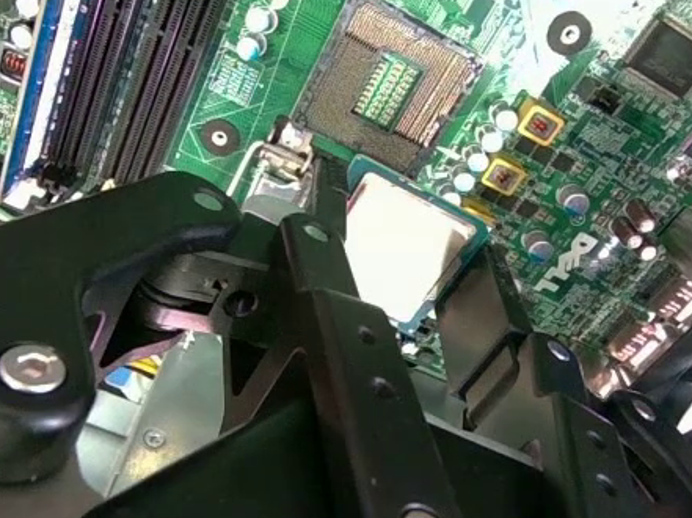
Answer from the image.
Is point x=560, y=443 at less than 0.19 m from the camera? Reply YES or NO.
YES
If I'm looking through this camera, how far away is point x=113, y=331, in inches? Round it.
4 in
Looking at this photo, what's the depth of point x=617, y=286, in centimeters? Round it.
22 cm
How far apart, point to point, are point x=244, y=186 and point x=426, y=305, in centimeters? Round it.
8 cm
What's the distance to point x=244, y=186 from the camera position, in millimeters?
199 mm
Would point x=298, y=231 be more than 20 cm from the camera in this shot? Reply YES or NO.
NO
